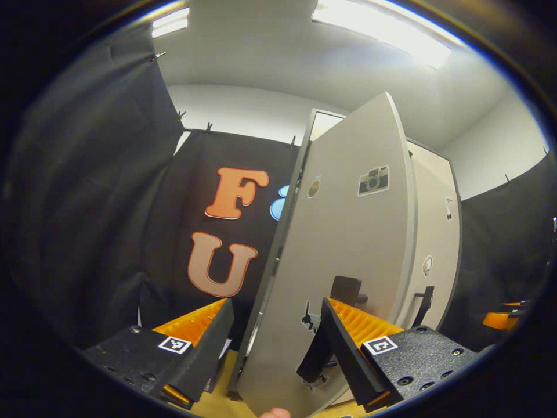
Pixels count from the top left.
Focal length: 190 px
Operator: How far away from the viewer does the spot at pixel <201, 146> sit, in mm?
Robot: It's about 996 millimeters away.
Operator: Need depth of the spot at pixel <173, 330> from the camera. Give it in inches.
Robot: The camera is 2.9 inches from the spot at pixel <173, 330>.
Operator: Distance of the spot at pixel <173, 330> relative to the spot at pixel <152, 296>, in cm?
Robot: It's about 86.7 centimeters.
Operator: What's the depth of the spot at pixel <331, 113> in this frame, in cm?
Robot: The depth is 52.5 centimeters.
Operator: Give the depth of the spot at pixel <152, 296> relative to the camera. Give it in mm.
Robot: Roughly 632 millimeters.
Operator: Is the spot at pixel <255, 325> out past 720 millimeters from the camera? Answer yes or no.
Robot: No
